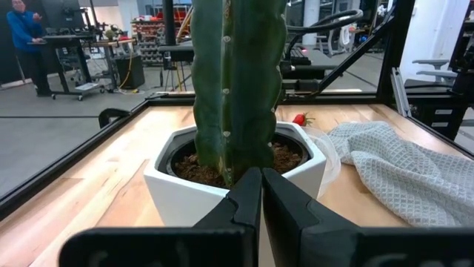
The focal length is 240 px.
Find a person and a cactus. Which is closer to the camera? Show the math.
Person: pixel (22, 30), depth ≈ 325.7 cm
Cactus: pixel (237, 81), depth ≈ 15.5 cm
Comparison: 15.5 < 325.7
Closer: cactus
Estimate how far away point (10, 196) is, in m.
0.348
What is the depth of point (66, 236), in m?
0.298
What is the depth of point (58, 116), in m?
3.038
